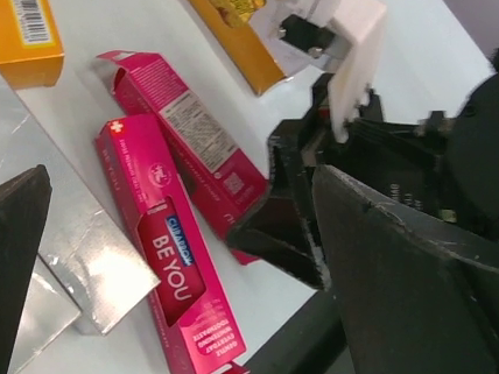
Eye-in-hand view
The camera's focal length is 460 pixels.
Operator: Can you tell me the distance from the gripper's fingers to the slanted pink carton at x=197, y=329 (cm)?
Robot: 15 centimeters from the fingertips.
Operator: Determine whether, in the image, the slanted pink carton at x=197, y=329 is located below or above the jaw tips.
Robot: The slanted pink carton at x=197, y=329 appears below the jaw tips in the image.
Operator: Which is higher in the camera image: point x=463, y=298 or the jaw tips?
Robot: In the camera image, the jaw tips appear higher than point x=463, y=298.
